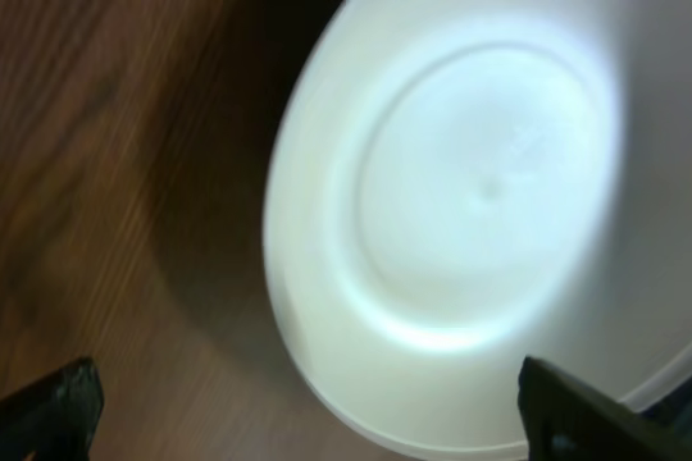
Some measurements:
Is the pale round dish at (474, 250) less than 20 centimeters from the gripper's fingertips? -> yes
